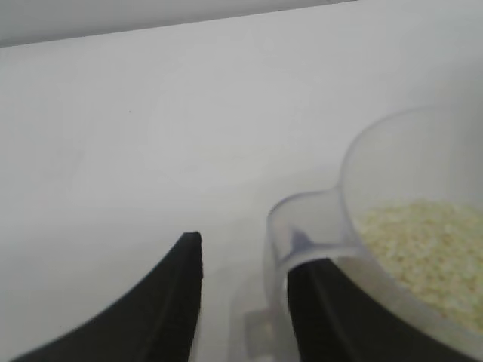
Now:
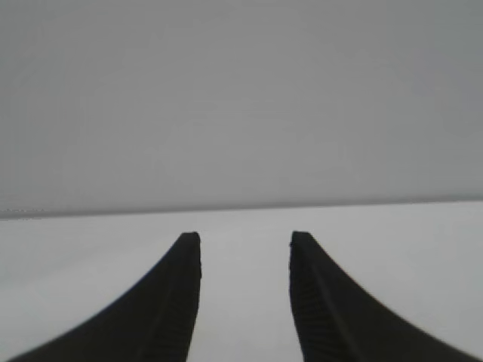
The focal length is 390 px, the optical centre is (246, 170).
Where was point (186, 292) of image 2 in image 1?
on the gripper
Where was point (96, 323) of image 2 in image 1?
on the gripper
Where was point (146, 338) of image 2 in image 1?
on the gripper
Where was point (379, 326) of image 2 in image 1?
on the gripper
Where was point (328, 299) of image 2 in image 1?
on the gripper
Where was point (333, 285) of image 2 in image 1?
on the gripper
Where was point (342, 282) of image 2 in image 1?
on the gripper
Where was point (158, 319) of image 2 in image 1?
on the gripper
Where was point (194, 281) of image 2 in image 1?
on the gripper
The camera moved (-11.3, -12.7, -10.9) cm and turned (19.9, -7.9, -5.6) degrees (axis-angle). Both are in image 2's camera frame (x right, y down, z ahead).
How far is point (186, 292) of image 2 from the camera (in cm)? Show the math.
Same point in image 1: it moves with the camera, so can't triangulate
Estimated depth ≈ 9.7 cm
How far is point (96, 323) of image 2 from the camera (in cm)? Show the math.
Same point in image 1: it moves with the camera, so can't triangulate
Estimated depth ≈ 7.2 cm
